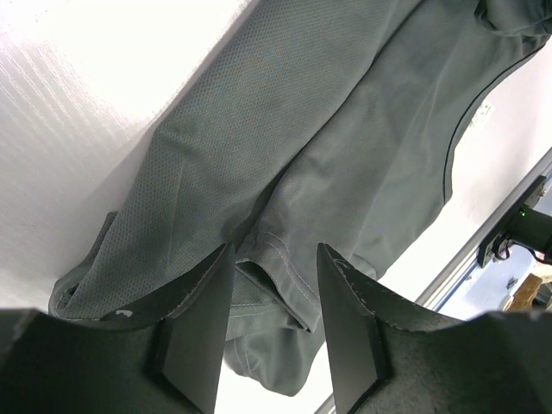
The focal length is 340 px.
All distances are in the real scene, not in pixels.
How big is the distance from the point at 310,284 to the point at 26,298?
5.63 inches

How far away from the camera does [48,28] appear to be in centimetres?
10.4

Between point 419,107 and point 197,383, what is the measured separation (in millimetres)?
220

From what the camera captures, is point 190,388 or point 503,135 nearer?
point 190,388

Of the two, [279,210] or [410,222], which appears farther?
[410,222]

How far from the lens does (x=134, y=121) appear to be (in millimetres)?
132

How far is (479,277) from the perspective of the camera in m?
0.620

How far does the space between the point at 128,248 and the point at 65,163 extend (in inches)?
1.54

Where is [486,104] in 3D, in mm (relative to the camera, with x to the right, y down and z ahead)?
(198, -103, 320)

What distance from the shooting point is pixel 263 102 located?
16.4 cm

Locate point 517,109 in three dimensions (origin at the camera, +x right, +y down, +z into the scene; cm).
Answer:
(27.8, -11.9, 38.9)

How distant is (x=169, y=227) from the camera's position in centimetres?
14.8

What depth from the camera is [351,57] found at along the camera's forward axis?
0.186 metres

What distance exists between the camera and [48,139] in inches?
4.59

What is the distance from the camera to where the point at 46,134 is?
116 millimetres

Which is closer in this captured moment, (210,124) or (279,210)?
(210,124)

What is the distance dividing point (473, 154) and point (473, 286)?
37.0 cm

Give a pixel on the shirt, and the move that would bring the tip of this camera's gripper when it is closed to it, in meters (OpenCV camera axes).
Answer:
[345, 129], offset (0.042, -0.067, 0.055)
